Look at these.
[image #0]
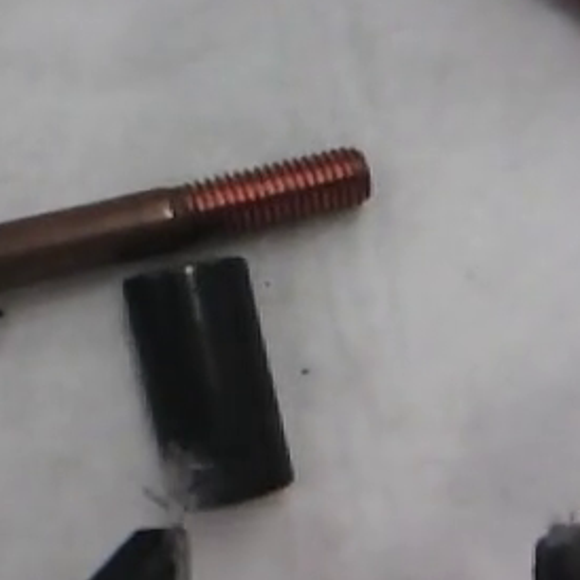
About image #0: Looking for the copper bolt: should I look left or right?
Left.
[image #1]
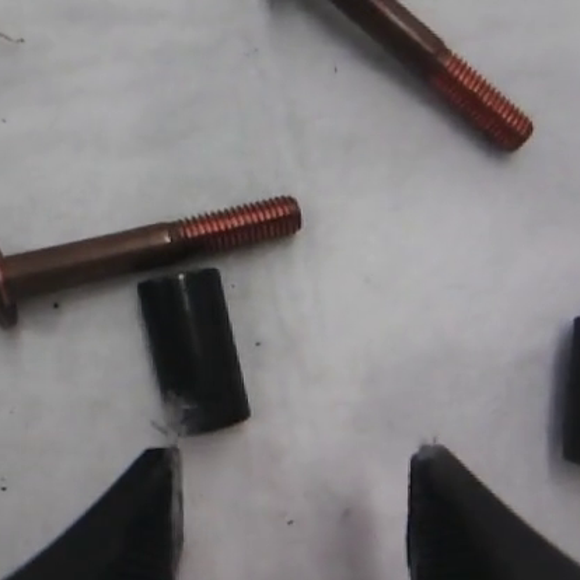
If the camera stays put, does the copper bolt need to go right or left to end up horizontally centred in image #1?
Right.
